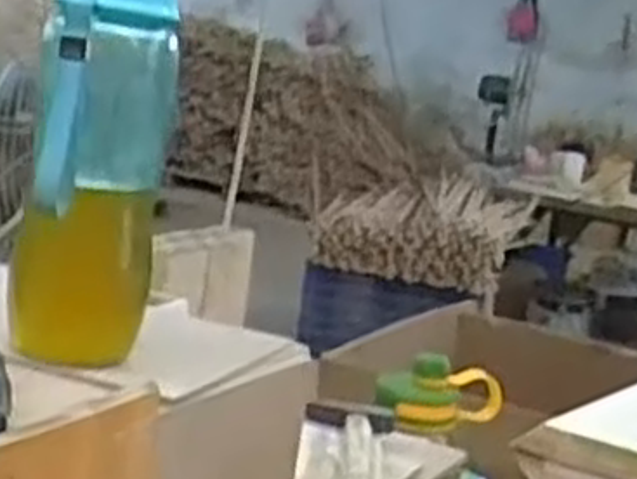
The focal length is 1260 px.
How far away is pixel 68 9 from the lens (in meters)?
0.655

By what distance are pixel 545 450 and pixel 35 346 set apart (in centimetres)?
29.1

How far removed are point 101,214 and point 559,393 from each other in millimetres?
1544

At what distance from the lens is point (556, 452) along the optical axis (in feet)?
2.306

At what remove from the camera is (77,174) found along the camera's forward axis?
0.676 m

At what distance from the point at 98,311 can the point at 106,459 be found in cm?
11.8

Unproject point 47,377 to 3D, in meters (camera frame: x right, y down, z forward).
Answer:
(-0.145, 0.074, 0.675)

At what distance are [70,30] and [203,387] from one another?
219 mm

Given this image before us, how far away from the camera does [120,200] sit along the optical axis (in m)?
0.700

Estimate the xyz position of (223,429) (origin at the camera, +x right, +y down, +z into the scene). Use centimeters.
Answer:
(-5.7, 11.4, 75.3)

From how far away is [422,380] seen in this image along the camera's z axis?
1233mm

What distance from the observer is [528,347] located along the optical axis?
2.143 meters

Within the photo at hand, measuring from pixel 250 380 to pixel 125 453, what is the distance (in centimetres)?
14.6

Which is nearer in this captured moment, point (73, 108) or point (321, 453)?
point (73, 108)

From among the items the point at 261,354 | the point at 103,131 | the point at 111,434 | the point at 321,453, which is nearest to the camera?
the point at 111,434

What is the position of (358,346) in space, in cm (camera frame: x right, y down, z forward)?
(6.4, 17.1, 201.5)

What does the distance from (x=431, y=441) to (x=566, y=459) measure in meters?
0.520

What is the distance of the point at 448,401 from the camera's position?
1.245 m

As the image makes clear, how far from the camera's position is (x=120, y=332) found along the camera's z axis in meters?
0.721

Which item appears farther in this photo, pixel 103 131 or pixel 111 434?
pixel 103 131

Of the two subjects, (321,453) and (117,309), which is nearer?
(117,309)

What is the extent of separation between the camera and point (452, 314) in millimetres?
2180

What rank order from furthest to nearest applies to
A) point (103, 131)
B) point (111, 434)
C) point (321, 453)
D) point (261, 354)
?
point (321, 453) → point (261, 354) → point (103, 131) → point (111, 434)
